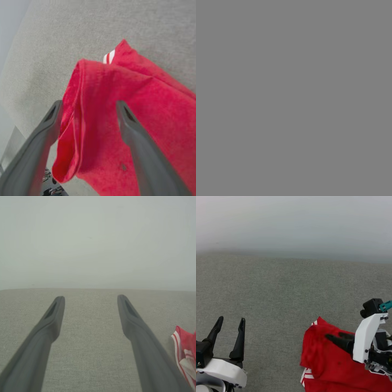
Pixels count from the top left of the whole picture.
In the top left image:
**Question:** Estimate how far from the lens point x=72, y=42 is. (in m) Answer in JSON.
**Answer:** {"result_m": 0.249}

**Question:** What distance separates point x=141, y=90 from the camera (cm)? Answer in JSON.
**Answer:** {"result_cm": 15.0}

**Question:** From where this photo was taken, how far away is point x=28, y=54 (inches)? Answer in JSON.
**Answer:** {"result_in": 13.2}

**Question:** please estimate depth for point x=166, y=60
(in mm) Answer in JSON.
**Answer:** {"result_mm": 157}

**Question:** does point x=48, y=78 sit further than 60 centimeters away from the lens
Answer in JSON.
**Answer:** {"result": false}

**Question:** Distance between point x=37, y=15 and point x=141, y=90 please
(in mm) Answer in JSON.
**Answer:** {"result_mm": 391}

